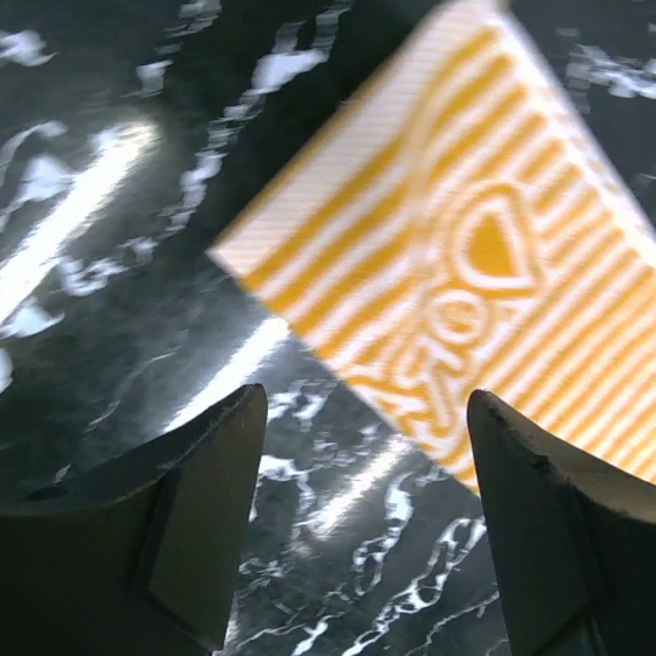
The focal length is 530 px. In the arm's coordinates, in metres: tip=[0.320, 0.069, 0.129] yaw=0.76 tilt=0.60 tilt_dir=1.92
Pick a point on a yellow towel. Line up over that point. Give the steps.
Yellow towel: pixel (451, 245)
Spot straight below the gripper: (303, 296)
Error right in the picture: about 0.075 m
Error up in the picture: about 0.022 m
Picture right, in the arm's axes = (cos(yaw), sin(yaw)) = (cos(0.76), sin(0.76)) = (0.725, 0.689)
Picture up, in the arm's axes = (-sin(yaw), cos(yaw)) = (-0.689, 0.725)
Move = error right * picture right + error up * picture up = 0.075 * (0.725, 0.689) + 0.022 * (-0.689, 0.725) = (0.039, 0.068) m
Target = tip + move = (0.320, 0.069) + (0.039, 0.068) = (0.359, 0.137) m
Distance to move = sqrt(0.039^2 + 0.068^2) = 0.078 m
Lined up before moving (within 0.02 m)? 0.078 >= 0.02, so no
